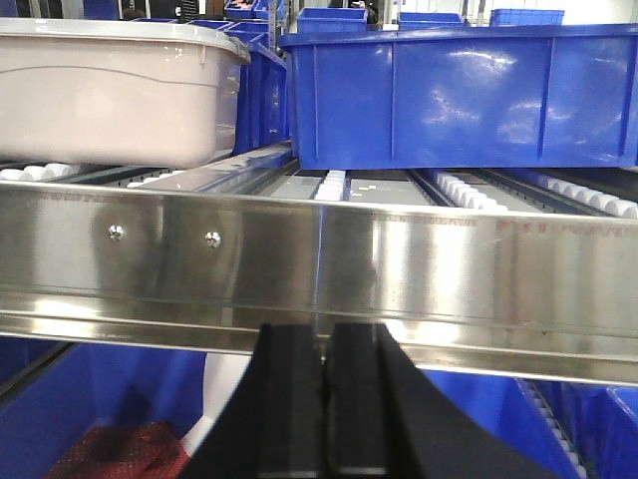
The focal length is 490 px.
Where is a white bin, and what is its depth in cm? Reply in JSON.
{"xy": [96, 92], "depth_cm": 53.1}
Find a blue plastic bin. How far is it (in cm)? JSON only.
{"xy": [541, 95], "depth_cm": 61.3}
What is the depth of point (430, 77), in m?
0.620
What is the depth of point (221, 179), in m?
0.428
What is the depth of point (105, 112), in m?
0.537
